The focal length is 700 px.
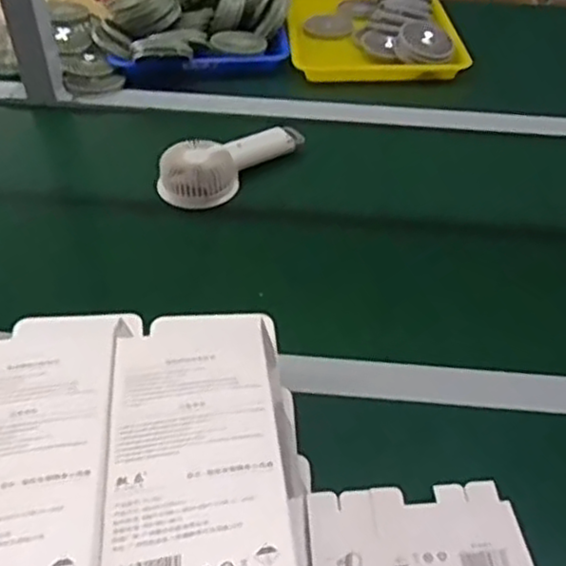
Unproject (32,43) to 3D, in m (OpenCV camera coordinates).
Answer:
(-0.306, -0.294, 0.892)

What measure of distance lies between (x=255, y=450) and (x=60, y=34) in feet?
2.608

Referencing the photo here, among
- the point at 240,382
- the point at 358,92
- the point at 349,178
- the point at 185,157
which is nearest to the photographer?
the point at 240,382

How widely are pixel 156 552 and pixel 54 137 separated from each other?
0.766 meters

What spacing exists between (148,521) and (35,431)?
0.301 feet

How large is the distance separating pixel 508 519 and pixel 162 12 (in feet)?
2.626

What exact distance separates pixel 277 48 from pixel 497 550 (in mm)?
750

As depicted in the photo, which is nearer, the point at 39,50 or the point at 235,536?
the point at 235,536

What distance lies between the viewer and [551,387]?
59.2 cm

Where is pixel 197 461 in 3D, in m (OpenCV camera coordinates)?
(-0.046, 0.098, 0.386)

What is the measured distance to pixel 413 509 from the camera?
0.491m

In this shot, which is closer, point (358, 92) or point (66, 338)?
point (66, 338)

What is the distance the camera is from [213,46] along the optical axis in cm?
98.0

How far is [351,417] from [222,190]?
0.344 metres

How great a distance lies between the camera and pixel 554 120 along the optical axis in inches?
35.34

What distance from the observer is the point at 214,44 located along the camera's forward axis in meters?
0.980

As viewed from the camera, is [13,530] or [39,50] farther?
[39,50]

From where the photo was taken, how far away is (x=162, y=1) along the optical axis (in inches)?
38.67

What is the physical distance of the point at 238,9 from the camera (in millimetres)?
1026

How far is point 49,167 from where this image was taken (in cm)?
102.0

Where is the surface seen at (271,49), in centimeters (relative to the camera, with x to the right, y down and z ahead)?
(-1.4, -32.5, 99.7)

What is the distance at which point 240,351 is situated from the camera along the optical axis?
45.4cm

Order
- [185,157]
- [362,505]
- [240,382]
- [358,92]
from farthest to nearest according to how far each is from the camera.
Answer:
[358,92], [185,157], [362,505], [240,382]
